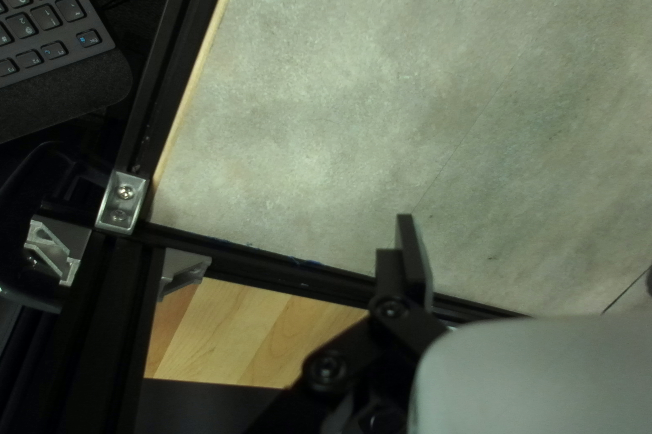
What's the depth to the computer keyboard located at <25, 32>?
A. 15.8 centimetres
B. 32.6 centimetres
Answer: B
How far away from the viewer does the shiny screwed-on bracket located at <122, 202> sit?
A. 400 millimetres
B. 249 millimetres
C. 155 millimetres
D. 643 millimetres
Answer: B
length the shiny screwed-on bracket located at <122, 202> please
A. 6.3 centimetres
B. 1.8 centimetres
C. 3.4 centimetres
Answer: C
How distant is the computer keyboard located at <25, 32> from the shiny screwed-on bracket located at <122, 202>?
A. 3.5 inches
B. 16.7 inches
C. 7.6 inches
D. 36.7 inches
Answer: C
